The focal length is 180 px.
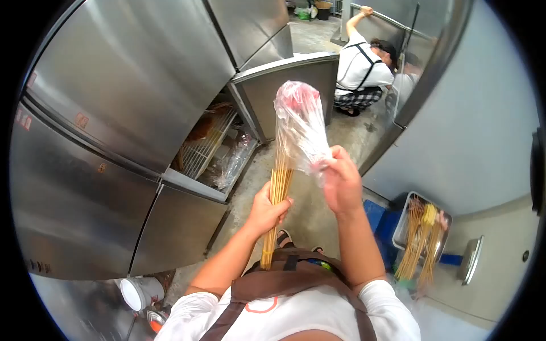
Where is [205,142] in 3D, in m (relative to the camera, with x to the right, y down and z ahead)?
(-0.447, -0.182, 1.033)

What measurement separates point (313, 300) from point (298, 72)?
929 mm

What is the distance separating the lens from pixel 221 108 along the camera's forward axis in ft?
3.47

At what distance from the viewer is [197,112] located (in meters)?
1.12

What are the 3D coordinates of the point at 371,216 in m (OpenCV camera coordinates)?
(0.691, 0.327, 1.120)

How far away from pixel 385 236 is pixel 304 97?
1.26m

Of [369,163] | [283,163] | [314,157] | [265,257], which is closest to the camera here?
[314,157]

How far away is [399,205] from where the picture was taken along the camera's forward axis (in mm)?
1141

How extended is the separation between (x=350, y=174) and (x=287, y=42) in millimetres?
1114

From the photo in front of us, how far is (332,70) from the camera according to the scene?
811 mm

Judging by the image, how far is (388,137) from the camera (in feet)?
1.97

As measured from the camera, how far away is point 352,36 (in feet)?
3.31

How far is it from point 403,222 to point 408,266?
0.23m

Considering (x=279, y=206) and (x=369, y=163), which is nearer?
(x=279, y=206)

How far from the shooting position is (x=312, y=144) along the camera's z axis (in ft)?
0.91

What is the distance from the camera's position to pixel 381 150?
0.71 m

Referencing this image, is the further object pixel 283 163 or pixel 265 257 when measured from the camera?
pixel 265 257

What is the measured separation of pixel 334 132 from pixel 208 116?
1.08m

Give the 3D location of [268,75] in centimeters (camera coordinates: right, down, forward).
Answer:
(-4.1, -48.6, 79.8)

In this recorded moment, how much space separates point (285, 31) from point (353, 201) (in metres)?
1.11

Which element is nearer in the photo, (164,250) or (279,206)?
(279,206)

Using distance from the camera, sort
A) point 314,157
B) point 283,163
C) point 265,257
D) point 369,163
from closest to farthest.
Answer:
point 314,157
point 283,163
point 265,257
point 369,163

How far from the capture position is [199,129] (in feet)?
3.45
